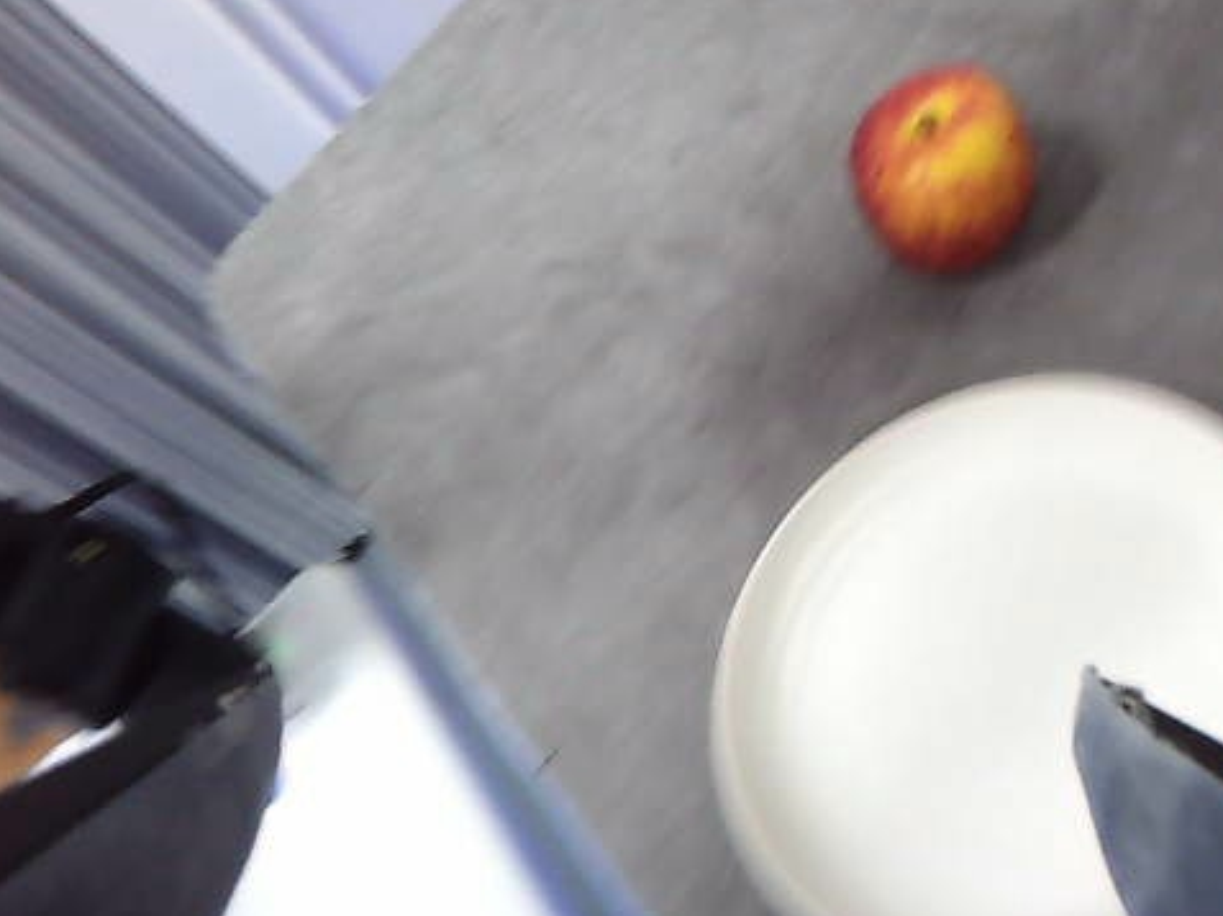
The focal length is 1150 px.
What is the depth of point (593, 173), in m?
0.654
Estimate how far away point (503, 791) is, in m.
0.475
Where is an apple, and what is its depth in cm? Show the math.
Pixel: (944, 147)
Edge pixels: (902, 84), (988, 256)
Size in the image = sqrt((988 - 902)**2 + (256 - 84)**2) = 192 px
Real size ~ 7.7 cm
Distance = focal length * real size / size in the image = 1150 * 7.7 / 192 = 46.1 cm
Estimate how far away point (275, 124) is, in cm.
144.1
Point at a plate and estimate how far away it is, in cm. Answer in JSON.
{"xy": [1047, 524], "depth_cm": 40.8}
